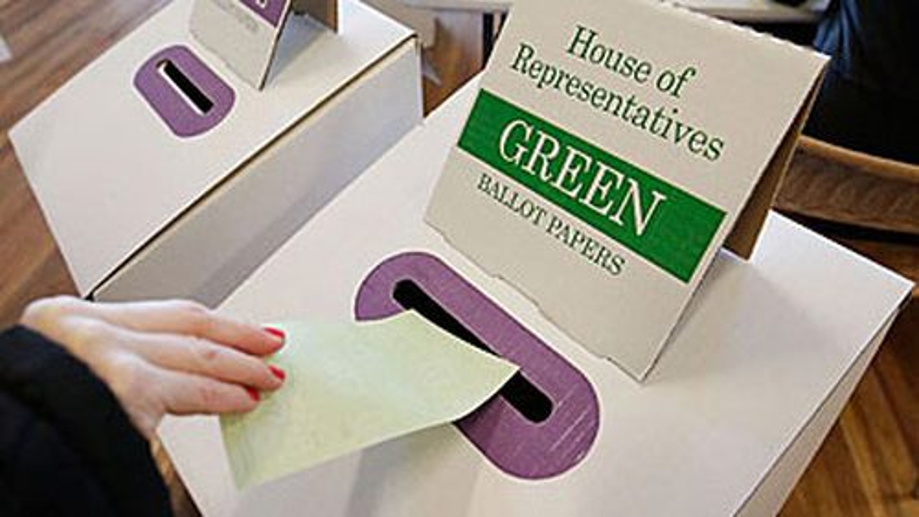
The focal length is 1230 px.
Report the point-to-point distance between the folded ballot paper located at column 357, row 394 and the second white ballot box located at column 563, row 390. Answer in centimeters. A rough figure will do. 13 cm.
Find the depth of the second white ballot box located at column 563, row 390. Answer in centimeters. A rough figure will do. 80 cm.
